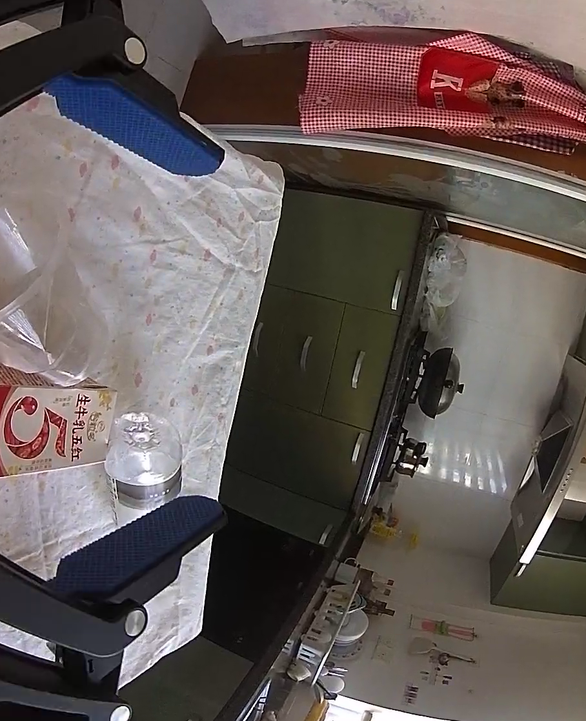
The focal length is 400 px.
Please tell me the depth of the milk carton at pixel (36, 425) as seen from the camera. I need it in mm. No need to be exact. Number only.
183

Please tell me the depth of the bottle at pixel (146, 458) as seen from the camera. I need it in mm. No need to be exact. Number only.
268

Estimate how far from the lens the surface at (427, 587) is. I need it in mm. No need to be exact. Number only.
1773

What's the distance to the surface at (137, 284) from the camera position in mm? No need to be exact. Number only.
275

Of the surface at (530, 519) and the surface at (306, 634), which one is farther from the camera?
surface at (530, 519)

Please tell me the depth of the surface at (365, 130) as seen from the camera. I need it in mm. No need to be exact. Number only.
771

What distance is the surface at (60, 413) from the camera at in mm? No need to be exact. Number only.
199

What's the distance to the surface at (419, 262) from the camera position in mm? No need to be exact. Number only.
1356

